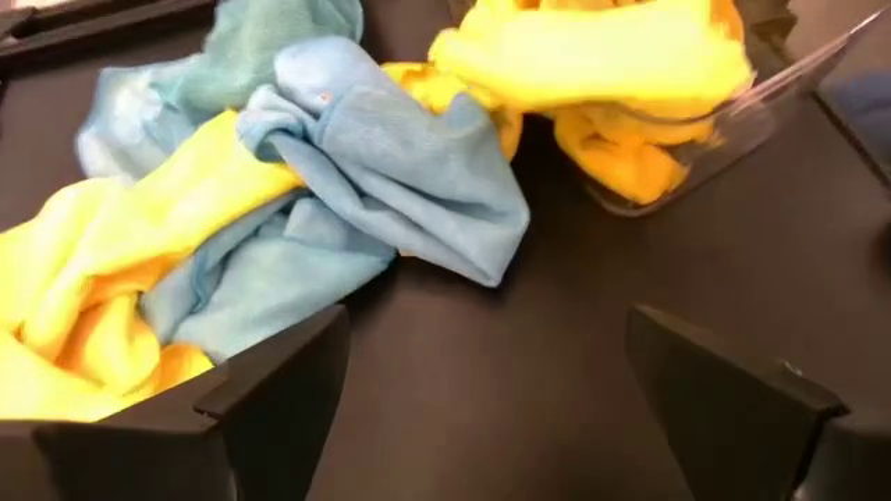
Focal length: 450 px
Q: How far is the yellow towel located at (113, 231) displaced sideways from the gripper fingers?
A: It's 21.1 centimetres to the left.
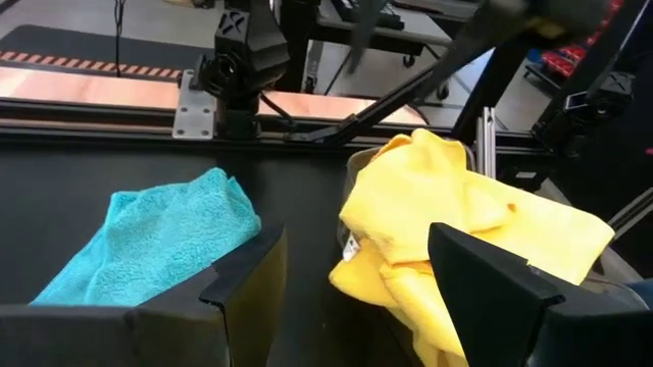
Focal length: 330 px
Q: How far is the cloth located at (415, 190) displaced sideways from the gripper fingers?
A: It's 5.6 centimetres to the right.
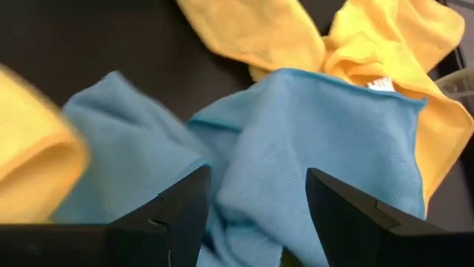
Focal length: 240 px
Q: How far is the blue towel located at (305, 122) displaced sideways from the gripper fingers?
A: It's 3.9 centimetres to the right.
